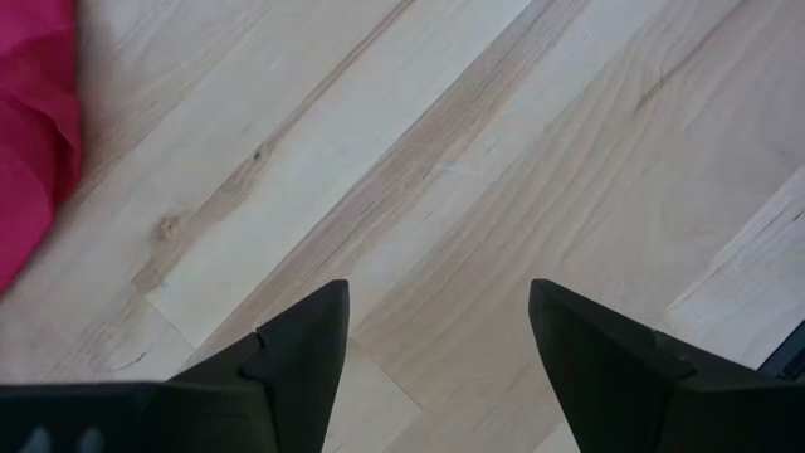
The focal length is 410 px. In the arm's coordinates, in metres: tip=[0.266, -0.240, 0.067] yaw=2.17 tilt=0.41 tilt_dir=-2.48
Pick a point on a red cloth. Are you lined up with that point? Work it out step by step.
Red cloth: pixel (30, 126)
Spot straight below the gripper: (433, 282)
Error right in the picture ≈ -0.177 m
Error up in the picture ≈ 0.070 m
Picture right, in the arm's axes = (cos(yaw), sin(yaw)) = (cos(2.17), sin(2.17)) = (-0.564, 0.826)
Picture up, in the arm's axes = (-sin(yaw), cos(yaw)) = (-0.826, -0.564)
Move = error right × picture right + error up × picture up = -0.177 × (-0.564, 0.826) + 0.070 × (-0.826, -0.564) = (0.042, -0.186) m
Target = tip + move = (0.266, -0.240) + (0.042, -0.186) = (0.308, -0.426) m
Distance to move = √(0.042² + (-0.186)²) = 0.191 m
Lined up (within 0.02 m)? 0.191 ≥ 0.02, so no
